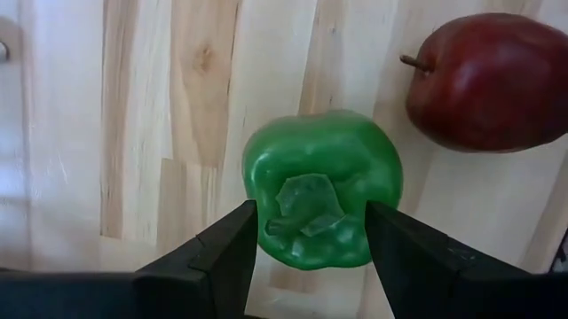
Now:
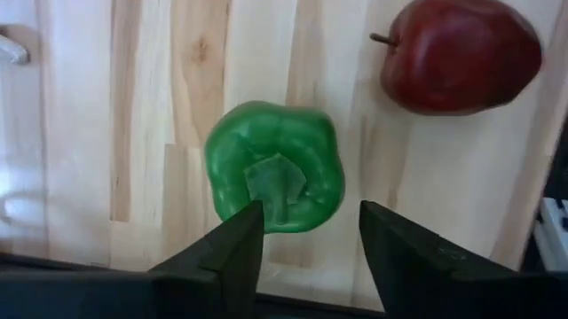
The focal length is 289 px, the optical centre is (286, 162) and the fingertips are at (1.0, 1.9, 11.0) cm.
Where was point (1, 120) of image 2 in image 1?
out of view
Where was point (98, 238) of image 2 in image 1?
[85, 254]
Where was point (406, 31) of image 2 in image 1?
[445, 57]
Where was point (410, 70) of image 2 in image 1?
[447, 102]
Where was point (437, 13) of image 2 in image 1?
[485, 41]
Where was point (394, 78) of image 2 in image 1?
[425, 108]
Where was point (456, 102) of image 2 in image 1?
[497, 142]
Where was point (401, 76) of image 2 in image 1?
[435, 108]
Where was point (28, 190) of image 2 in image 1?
[8, 198]
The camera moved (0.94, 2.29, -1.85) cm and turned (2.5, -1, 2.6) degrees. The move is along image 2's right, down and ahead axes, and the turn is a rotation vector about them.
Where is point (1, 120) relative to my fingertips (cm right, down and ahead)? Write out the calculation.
In image 1: out of view, so can't triangulate
Depth: about 22.3 cm
Right of the camera: about -22.3 cm
Down from the camera: about -3.2 cm
From the fingertips = (right, down, depth) - fingertips = (-22.3, -3.2, 22.3) - (1.0, 1.9, 11.0) = (-23.3, -5.1, 11.3) cm
If I closed now, would that point be between the fingertips? no
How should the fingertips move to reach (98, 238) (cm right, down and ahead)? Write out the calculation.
In image 1: (85, 254)
Lens distortion: small
Without the rotation = (85, 254) rotated by (-2.5, 1, -2.6) degrees = (94, 276)
Disparity in y = 276 - 238 = 38 px
Pixels from centre = 276 - 162 = 114 px
Depth = (focal length * move down - pixels from centre * move ahead) / disparity = (289 * 2.29 - 114 * (-1.85)) / 38 = (661.81 - (-210.9)) / 38 = 872.71 / 38 = 23.0 cm
Right of the camera: about -15.2 cm
Down from the camera: about 6.2 cm
From the fingertips = (right, down, depth) - fingertips = (-15.2, 6.2, 23.0) - (1.0, 1.9, 11.0) = (-16.2, 4.3, 12.0) cm
If I closed now, would that point be between the fingertips? no
